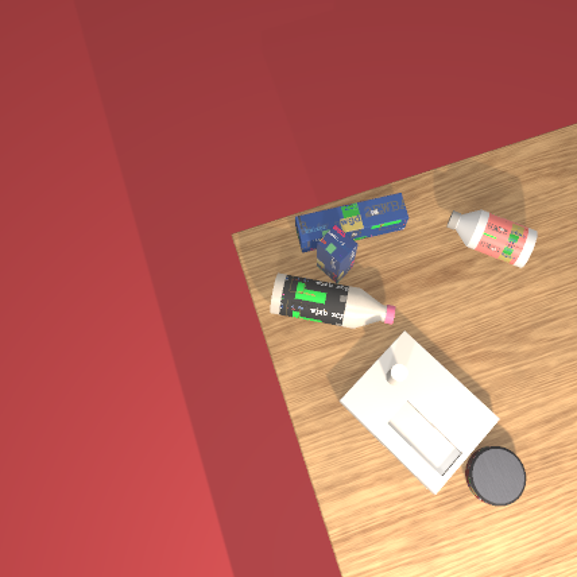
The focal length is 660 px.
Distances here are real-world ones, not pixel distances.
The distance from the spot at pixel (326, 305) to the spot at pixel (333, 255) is 9.1 centimeters.
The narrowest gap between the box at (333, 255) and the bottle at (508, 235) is 16.8 centimeters.
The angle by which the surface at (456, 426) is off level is 0°.
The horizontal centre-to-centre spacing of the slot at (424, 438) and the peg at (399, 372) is 10.1 centimeters.
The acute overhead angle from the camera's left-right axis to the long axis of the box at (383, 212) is 13°.
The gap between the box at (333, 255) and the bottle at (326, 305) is 0.9 centimeters.
